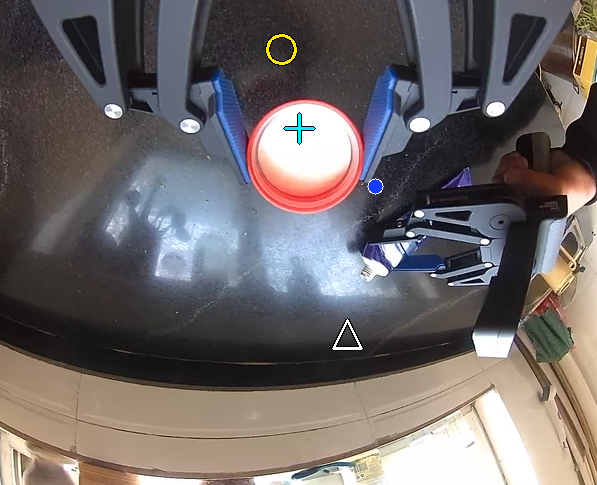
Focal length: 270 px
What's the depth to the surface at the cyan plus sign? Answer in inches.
4.3
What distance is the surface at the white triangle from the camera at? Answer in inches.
14.4
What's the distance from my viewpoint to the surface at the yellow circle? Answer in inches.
5.1
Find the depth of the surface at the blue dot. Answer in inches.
8.3
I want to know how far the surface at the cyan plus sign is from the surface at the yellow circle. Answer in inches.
2.8
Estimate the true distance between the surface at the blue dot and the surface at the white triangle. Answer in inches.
9.4
